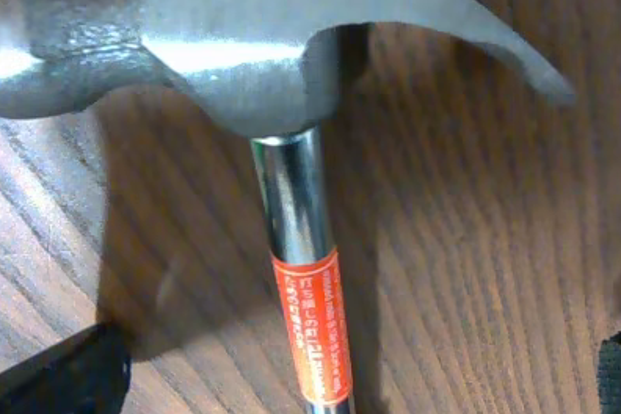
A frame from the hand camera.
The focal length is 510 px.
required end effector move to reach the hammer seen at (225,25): left 14 mm / up 63 mm / back 16 mm
